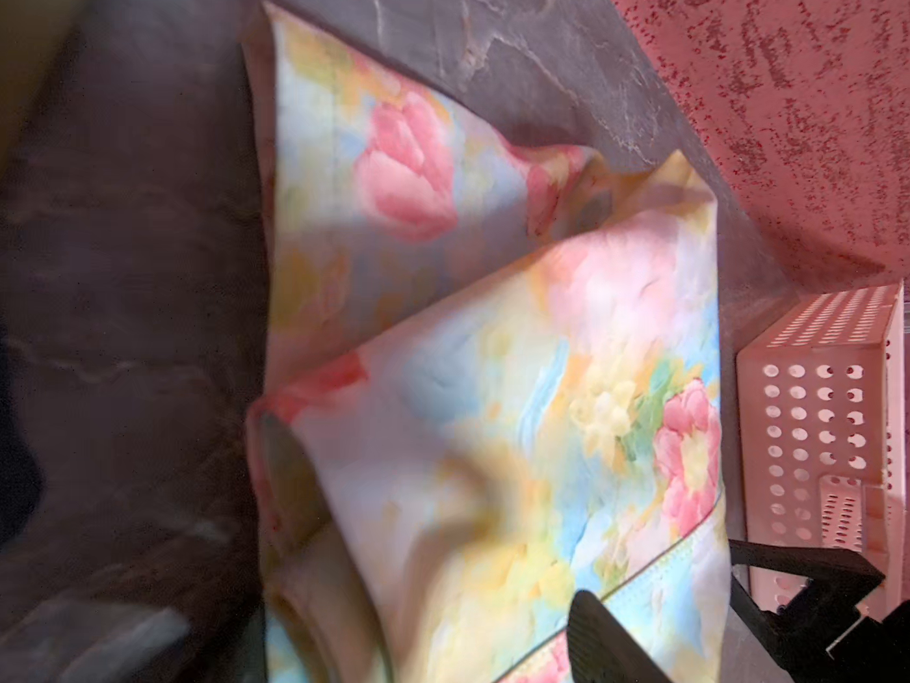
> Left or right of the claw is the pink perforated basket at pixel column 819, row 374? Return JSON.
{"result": "right"}
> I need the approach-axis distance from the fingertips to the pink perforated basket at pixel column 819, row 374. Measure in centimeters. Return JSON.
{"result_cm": 20.8}
